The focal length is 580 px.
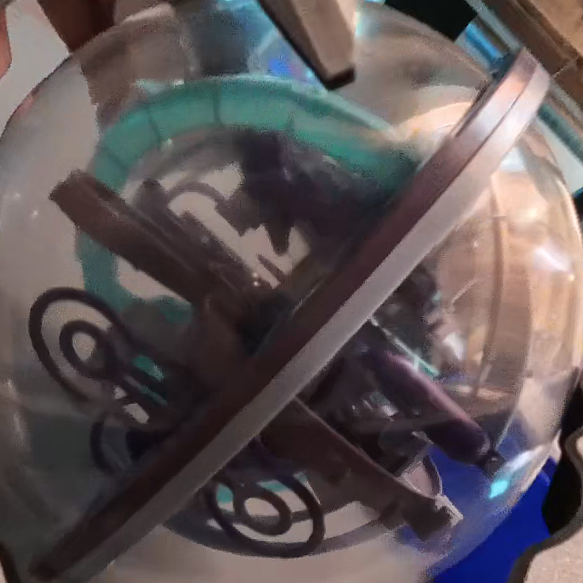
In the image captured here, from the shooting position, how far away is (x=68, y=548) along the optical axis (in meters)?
0.089

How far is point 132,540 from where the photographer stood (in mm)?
86

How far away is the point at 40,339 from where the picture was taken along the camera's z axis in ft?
0.328

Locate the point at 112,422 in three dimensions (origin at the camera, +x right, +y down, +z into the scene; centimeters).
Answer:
(-3.1, 2.4, 9.6)

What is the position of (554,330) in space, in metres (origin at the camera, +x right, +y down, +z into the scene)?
(0.048, 0.009, 0.110)

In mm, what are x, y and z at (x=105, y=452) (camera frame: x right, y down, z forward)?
(-33, 29, 96)

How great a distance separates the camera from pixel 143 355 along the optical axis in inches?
3.72

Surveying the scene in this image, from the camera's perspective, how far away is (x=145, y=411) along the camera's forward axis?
0.308 feet

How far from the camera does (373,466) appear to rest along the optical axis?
3.79 inches

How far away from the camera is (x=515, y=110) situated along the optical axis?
0.325 feet

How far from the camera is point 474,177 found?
3.57 inches

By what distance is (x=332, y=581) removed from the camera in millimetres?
103
